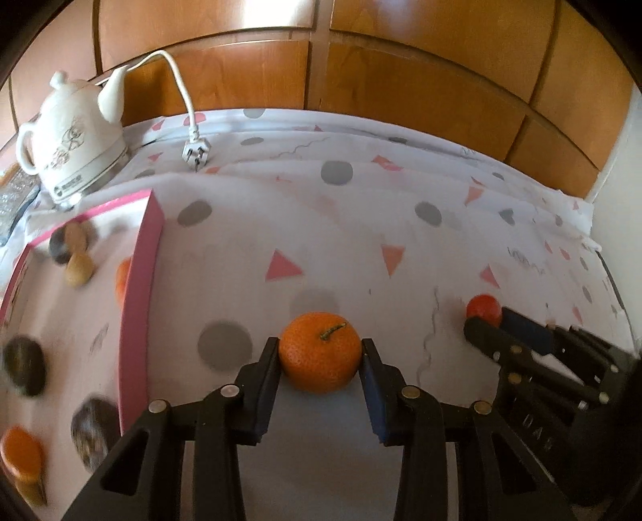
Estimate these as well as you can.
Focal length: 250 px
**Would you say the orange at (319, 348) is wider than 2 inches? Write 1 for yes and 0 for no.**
0

